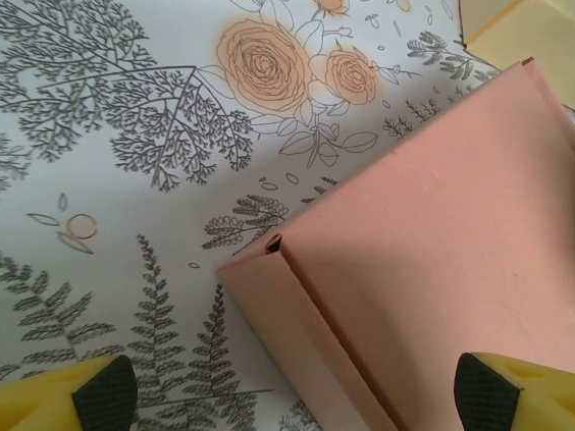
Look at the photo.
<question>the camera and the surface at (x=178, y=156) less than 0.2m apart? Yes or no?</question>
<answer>yes</answer>
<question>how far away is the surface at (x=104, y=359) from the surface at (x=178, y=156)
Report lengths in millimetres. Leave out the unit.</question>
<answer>68</answer>
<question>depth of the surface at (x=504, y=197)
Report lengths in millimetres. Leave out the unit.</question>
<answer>134</answer>
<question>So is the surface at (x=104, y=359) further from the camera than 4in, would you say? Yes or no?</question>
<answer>no</answer>
